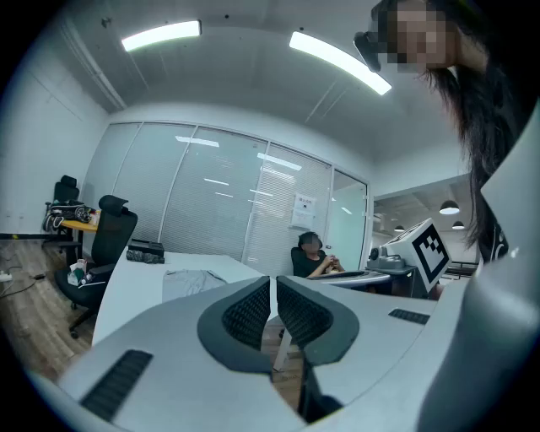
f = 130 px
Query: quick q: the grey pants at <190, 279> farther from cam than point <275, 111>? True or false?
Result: false
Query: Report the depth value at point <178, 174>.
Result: 138 centimeters
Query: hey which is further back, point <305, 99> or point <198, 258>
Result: point <305, 99>
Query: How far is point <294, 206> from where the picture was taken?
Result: 168 centimeters
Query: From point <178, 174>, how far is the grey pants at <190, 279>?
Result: 139 centimeters
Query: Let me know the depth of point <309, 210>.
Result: 173 centimeters
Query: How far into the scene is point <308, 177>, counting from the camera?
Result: 178 centimeters
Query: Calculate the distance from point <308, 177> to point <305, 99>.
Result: 170 centimeters
